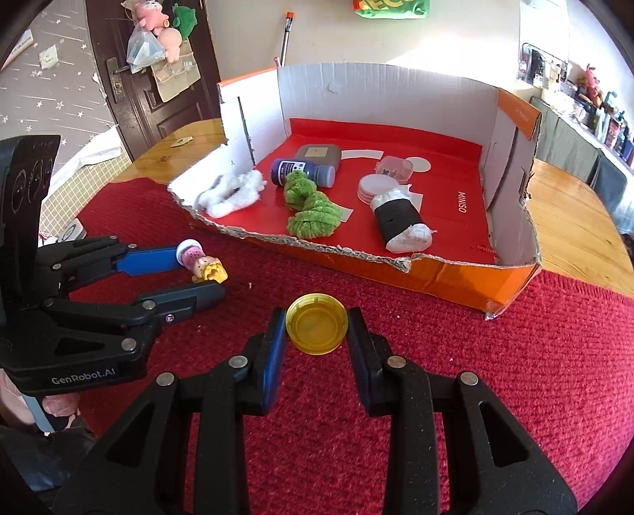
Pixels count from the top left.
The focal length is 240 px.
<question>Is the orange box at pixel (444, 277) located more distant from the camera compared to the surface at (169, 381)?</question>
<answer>Yes</answer>
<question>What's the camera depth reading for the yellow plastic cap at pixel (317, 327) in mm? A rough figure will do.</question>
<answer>It's roughly 115 mm from the lens.</answer>
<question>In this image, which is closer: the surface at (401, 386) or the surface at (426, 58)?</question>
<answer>The surface at (401, 386), by the look of it.</answer>
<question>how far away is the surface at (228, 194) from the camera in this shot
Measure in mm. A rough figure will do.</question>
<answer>216 mm.</answer>
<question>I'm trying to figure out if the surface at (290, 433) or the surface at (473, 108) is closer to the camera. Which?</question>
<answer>The surface at (290, 433) is nearer.</answer>
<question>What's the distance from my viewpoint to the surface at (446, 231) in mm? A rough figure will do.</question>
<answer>171 mm from the camera.</answer>
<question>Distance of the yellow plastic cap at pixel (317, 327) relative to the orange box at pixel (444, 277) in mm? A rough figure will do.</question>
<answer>I get 66 mm.</answer>
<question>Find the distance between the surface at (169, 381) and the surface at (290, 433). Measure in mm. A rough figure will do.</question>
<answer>My estimate is 73 mm.</answer>
